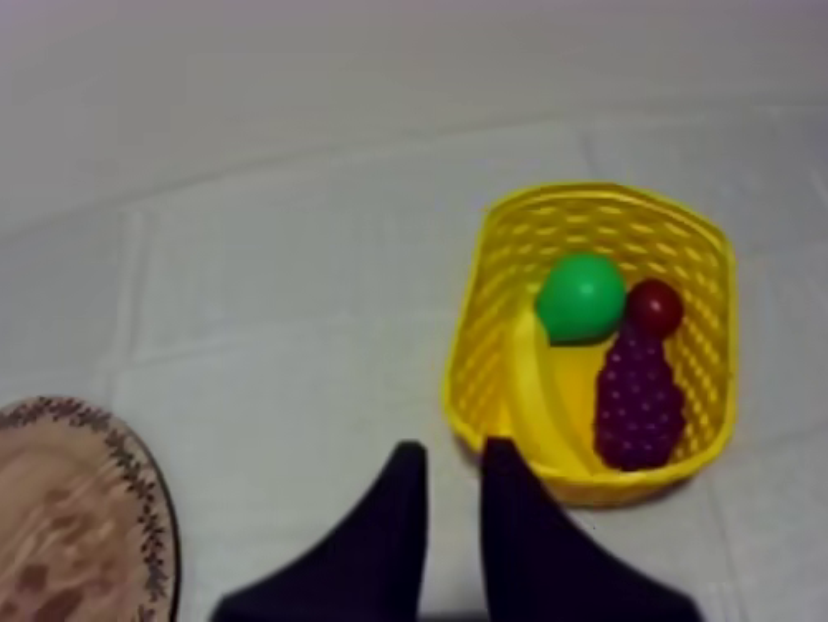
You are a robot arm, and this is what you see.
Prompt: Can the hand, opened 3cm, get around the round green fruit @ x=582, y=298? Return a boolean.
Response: false

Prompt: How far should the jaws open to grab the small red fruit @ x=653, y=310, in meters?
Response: 0.045

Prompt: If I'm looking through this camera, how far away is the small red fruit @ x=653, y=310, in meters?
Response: 0.468

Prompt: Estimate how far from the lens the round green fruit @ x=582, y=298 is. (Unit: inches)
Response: 18.3

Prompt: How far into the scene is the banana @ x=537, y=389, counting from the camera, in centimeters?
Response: 44.8

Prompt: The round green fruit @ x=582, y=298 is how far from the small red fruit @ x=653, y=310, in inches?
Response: 2.2

